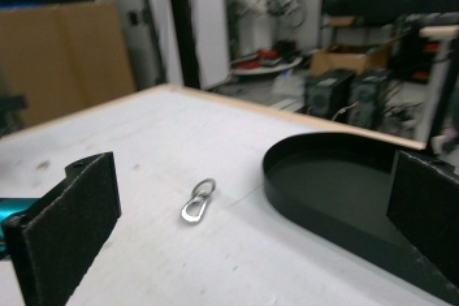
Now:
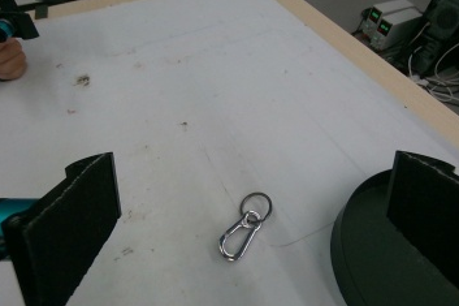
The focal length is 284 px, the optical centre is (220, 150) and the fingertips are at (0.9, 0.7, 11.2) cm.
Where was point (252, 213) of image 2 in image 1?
[202, 191]
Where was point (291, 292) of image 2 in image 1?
[246, 226]
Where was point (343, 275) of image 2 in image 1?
[283, 203]
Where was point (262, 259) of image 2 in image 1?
[217, 216]
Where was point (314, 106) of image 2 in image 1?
[228, 135]
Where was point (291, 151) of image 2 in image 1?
[221, 158]
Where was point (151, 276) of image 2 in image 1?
[132, 253]
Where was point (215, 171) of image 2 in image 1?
[167, 182]
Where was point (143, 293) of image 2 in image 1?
[128, 264]
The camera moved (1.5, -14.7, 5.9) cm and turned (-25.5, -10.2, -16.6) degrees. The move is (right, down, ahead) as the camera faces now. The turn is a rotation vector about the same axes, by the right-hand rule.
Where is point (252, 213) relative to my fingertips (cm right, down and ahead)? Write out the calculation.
In image 1: (202, 191)
Lens distortion: small
Corrected for the turn = (202, 191) rotated by (25.5, 10.2, 16.6) degrees = (261, 63)
Parallax in y = 63 − 213 = -150 px
Pixels from centre = 63 − 150 = -87 px
Depth = (focal length × move down − pixels from centre × move ahead) / parallax = (284 × (-14.7) − (-87) × 5.9) / (-150) = (-4174.8 − (-513.3)) / (-150) = -3661.5 / (-150) = 24.4 cm
Right of the camera = (x − centre x) × depth / focal length = (252 − 220) × 24.4 / 284 = 2.7 cm
Down from the camera = (y − centre y) × depth / focal length = (213 − 150) × 24.4 / 284 = 5.4 cm
Offset = (right, down, depth) − fingertips = (2.7, 5.4, 24.4) − (0.9, 0.7, 11.2) = (1.8, 4.7, 13.2) cm
Between the fingers? no
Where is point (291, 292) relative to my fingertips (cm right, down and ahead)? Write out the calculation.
In image 1: (246, 226)
Lens distortion: small
Corrected for the turn = (246, 226) rotated by (25.5, 10.2, 16.6) degrees = (293, 111)
Parallax in y = 111 − 292 = -181 px
Pixels from centre = 111 − 150 = -39 px
Depth = (focal length × move down − pixels from centre × move ahead) / parallax = (284 × (-14.7) − (-39) × 5.9) / (-181) = (-4174.8 − (-230.1)) / (-181) = -3944.7 / (-181) = 21.8 cm
Right of the camera = (x − centre x) × depth / focal length = (291 − 220) × 21.8 / 284 = 5.5 cm
Down from the camera = (y − centre y) × depth / focal length = (292 − 150) × 21.8 / 284 = 10.9 cm
Offset = (right, down, depth) − fingertips = (5.5, 10.9, 21.8) − (0.9, 0.7, 11.2) = (4.6, 10.2, 10.6) cm
Between the fingers? no
